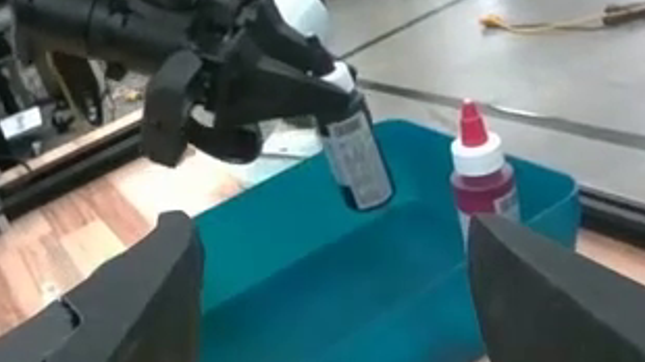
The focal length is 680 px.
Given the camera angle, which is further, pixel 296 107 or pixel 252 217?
pixel 252 217

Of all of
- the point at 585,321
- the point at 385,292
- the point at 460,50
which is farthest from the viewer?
the point at 460,50

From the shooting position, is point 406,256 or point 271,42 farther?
point 406,256

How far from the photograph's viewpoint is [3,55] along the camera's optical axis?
1204 millimetres

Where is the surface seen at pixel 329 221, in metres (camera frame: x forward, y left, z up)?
(0.515, -0.004, -0.030)

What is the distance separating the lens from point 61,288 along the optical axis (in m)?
0.57

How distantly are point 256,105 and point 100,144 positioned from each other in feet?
1.60

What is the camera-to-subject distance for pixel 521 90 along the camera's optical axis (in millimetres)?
2835

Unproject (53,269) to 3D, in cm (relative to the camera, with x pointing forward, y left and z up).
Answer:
(60.2, 24.5, -8.0)

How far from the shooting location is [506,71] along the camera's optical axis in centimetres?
305.2

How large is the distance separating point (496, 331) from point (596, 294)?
0.072 feet

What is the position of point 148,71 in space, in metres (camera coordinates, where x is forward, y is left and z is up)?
(0.394, 0.105, 0.066)

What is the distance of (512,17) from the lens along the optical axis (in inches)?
140.96

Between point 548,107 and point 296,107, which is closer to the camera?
point 296,107

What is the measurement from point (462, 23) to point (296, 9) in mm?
3376

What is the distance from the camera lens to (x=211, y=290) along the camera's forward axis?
480 mm

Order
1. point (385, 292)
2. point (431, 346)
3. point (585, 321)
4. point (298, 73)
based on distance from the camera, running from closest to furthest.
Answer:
point (585, 321), point (431, 346), point (298, 73), point (385, 292)

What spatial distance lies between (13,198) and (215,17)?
464mm

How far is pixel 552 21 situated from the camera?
11.146ft

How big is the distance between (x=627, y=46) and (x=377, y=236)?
9.131 ft

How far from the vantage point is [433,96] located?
3.00 meters

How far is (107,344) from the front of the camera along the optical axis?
6.5 centimetres

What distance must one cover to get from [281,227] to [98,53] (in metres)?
0.18
